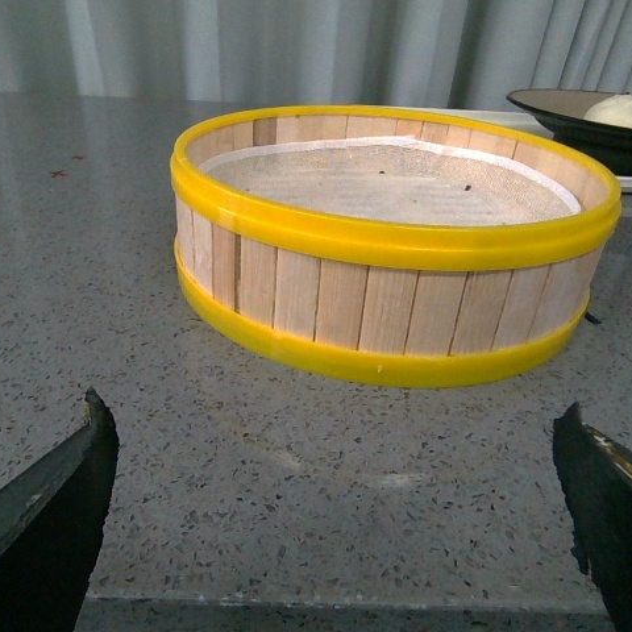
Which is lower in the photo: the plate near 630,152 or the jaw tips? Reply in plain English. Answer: In the photo, the jaw tips appear lower than the plate near 630,152.
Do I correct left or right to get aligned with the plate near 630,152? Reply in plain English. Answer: It's right for the plate near 630,152.
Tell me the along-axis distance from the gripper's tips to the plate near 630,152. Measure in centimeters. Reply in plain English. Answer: 34.6 cm along the approach axis.
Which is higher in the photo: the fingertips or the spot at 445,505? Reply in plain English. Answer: The fingertips are higher in the photo.
